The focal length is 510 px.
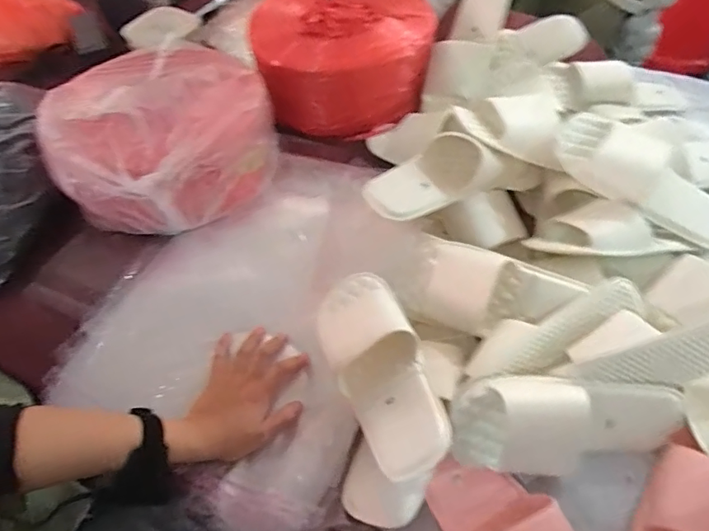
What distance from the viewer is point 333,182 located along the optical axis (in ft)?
2.415

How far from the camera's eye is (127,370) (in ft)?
1.871

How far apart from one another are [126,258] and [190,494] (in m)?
0.314

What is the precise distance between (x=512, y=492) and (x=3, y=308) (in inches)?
24.41

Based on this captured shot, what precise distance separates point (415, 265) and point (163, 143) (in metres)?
0.320

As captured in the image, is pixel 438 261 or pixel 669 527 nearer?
pixel 669 527

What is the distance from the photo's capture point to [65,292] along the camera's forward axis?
646 millimetres

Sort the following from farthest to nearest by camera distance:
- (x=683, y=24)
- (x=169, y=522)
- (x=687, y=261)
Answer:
(x=683, y=24) → (x=687, y=261) → (x=169, y=522)

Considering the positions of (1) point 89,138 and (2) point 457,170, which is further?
(2) point 457,170

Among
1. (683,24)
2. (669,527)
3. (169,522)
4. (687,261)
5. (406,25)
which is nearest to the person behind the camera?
(669,527)

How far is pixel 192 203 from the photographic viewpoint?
645mm

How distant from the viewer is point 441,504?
49.9cm

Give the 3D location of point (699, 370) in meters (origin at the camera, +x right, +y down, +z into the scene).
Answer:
(0.338, 0.103, 0.502)

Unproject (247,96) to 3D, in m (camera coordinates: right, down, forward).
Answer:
(-0.136, -0.215, 0.655)

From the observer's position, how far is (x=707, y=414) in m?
0.504

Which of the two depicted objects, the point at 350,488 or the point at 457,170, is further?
the point at 457,170

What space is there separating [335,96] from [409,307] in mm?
339

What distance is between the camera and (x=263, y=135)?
651mm

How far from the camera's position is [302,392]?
22.25 inches

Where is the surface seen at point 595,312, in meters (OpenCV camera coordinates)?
(0.243, 0.047, 0.517)

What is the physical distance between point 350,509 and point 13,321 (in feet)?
1.529

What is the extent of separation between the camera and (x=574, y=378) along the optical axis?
1.605 feet

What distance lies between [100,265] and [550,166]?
588mm
